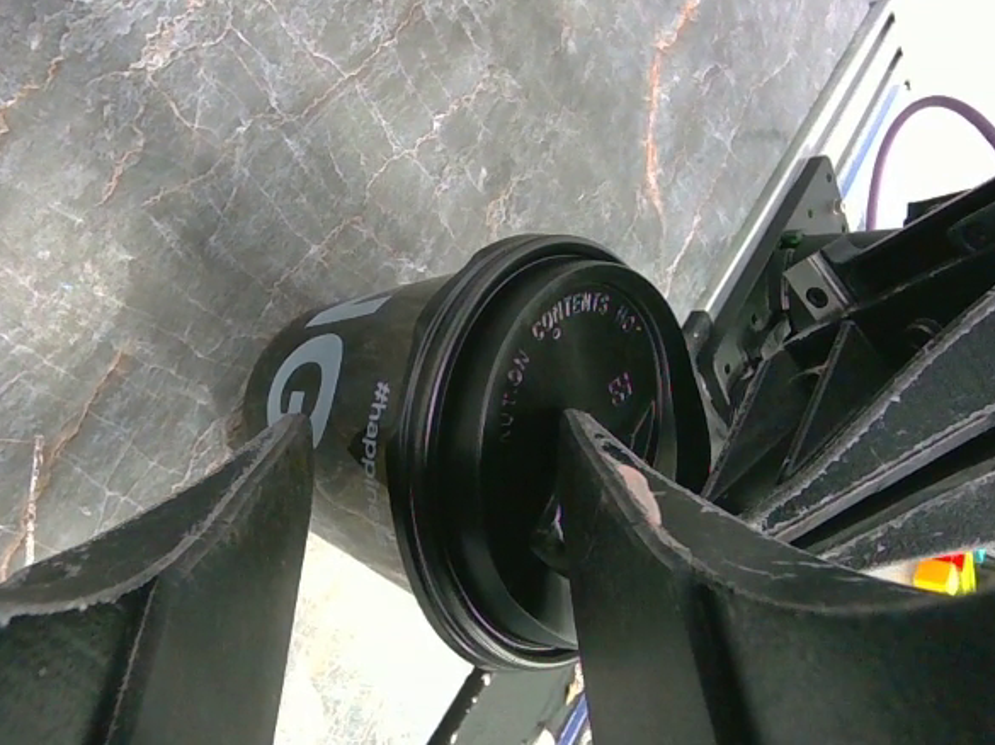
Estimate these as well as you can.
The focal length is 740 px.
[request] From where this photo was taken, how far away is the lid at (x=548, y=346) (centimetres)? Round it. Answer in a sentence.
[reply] From the viewpoint of this photo, the lid at (x=548, y=346) is 14 centimeters away.
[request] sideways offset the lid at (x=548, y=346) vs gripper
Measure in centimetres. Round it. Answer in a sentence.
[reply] The left/right displacement of the lid at (x=548, y=346) relative to the tool tip is 2 centimeters to the right.
